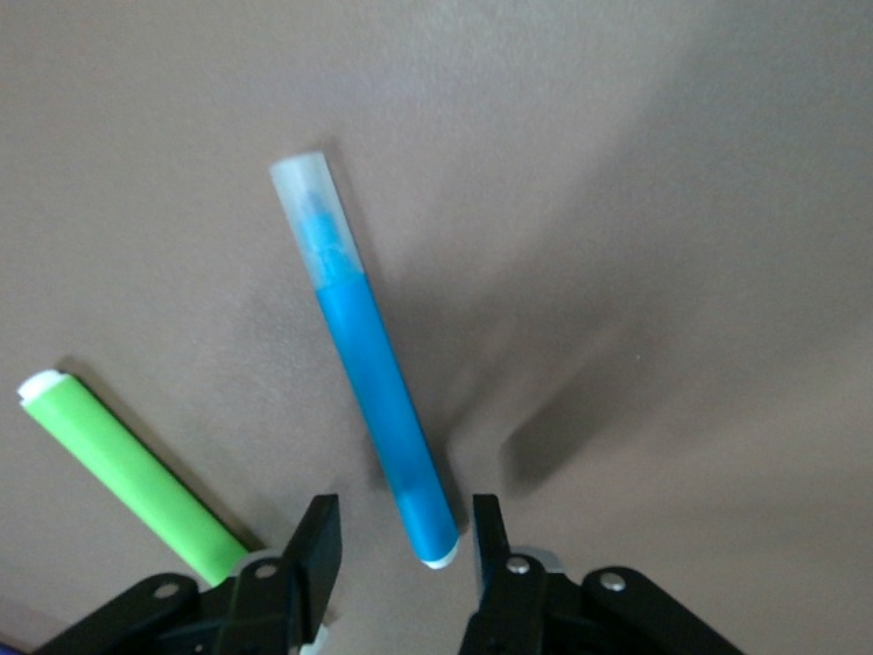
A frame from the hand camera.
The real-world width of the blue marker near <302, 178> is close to 0.014 m.
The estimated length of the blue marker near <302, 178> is 0.131 m.
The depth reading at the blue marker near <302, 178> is 0.140 m.
